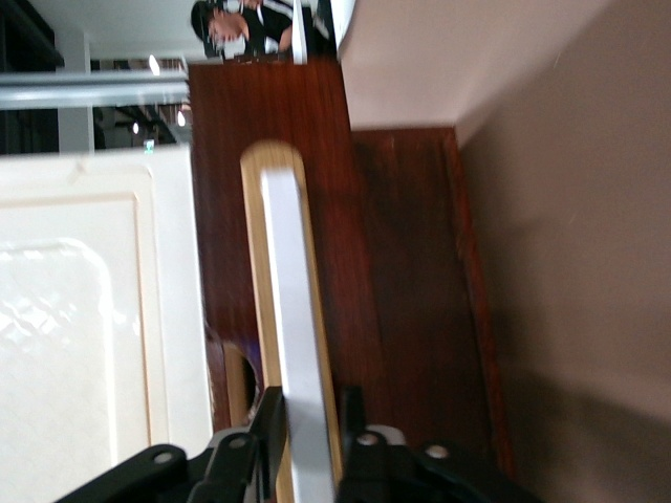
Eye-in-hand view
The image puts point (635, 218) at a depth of 0.166 meters.
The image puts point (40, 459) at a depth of 0.264 meters.
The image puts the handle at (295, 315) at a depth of 0.156 meters.
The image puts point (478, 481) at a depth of 0.096 meters.
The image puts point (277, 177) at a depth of 0.168 meters.
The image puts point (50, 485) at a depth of 0.263 meters.
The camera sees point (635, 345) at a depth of 0.174 meters.
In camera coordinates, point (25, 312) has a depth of 0.273 meters.
